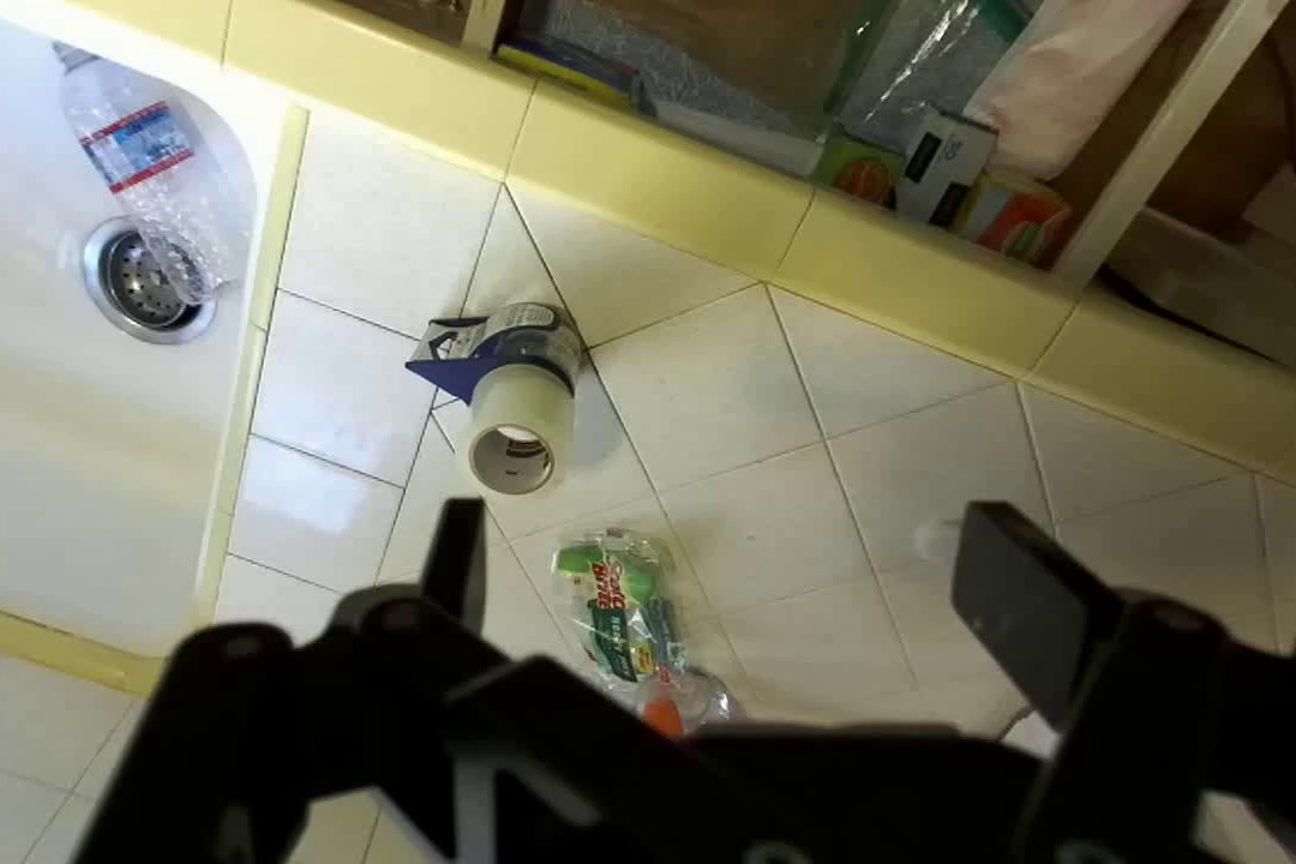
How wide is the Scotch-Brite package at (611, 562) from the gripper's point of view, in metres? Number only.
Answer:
0.069
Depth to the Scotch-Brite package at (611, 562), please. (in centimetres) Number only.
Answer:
56.8
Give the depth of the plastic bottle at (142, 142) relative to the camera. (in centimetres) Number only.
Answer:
62.0
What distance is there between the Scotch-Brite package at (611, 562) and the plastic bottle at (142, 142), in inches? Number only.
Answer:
17.3
